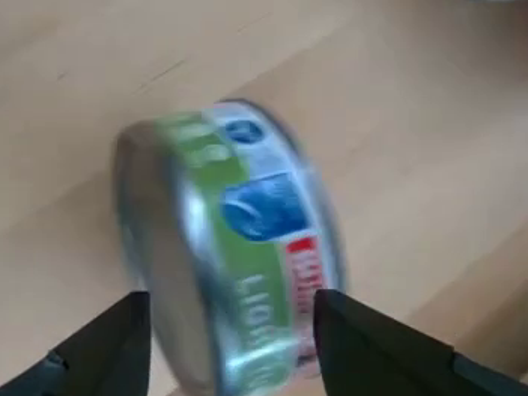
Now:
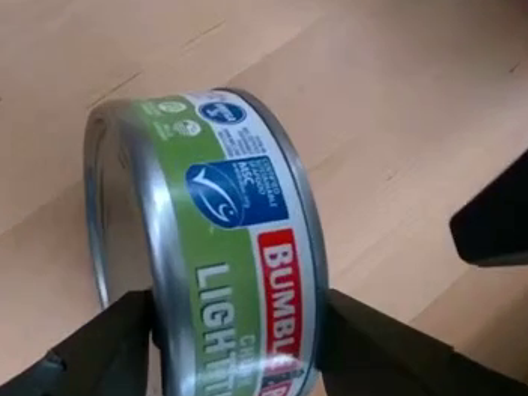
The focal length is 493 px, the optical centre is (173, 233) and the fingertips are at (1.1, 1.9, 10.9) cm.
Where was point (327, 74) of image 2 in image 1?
[350, 73]
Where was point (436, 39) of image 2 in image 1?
[455, 41]
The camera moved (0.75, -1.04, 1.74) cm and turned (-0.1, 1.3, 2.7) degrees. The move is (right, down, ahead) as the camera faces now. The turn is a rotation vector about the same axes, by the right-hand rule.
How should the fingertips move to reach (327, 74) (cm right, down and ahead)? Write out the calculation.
Same point in image 1: (350, 73)
Lens distortion: small
With the camera's turn undone = (350, 73) rotated by (0.1, -1.3, -2.7) degrees = (330, 65)
Disparity in y = 65 - 74 = -9 px, too small to triangulate
Estimated depth ≈ 18.5 cm
Right of the camera = (x - centre x) × depth / focal length = (327 - 173) × 18.5 / 493 = 5.8 cm
Down from the camera = (y - centre y) × depth / focal length = (74 - 233) × 18.5 / 493 = -6.0 cm
From the fingertips = (right, down, depth) - fingertips = (5.8, -6.0, 18.5) - (1.1, 1.9, 10.9) = (4.7, -7.9, 7.6) cm
Is that point where the fingertips would close? no
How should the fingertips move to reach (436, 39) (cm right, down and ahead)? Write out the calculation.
Same point in image 1: (455, 41)
Lens distortion: small
With the camera's turn undone = (455, 41) rotated by (0.1, -1.3, -2.7) degrees = (431, 30)
Disparity in y = 30 - 39 = -9 px, too small to triangulate
Estimated depth ≈ 20.1 cm
Right of the camera ≈ 10.9 cm
Down from the camera ≈ -8.0 cm
From the fingertips = (right, down, depth) - fingertips = (10.9, -8.0, 20.1) - (1.1, 1.9, 10.9) = (9.8, -9.9, 9.2) cm
Is that point where the fingertips would close? no
